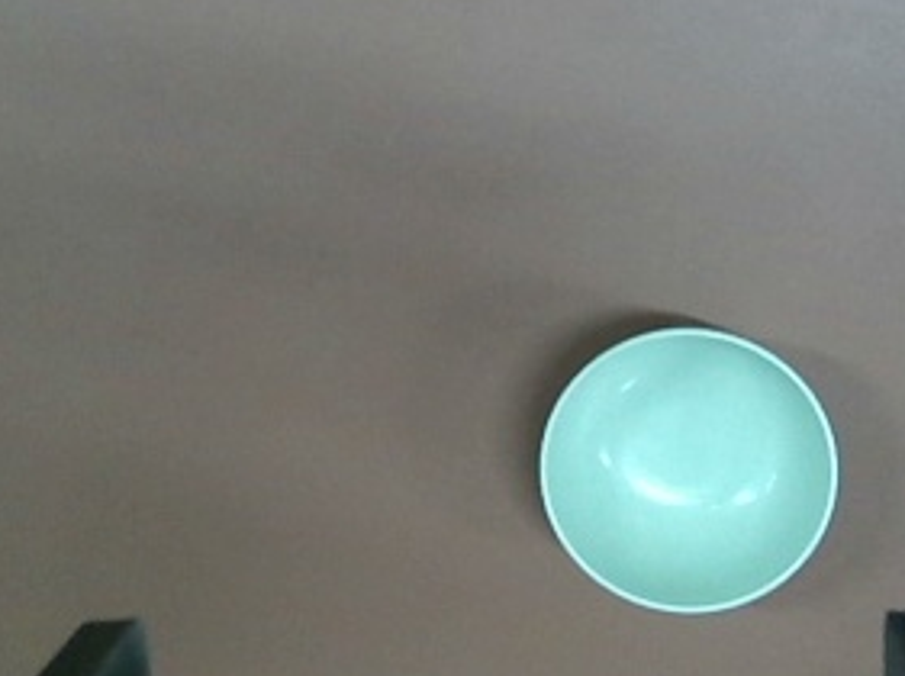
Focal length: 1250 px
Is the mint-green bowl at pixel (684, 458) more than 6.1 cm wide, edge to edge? Yes.
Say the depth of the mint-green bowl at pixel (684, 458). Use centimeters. Around 61.0 cm.
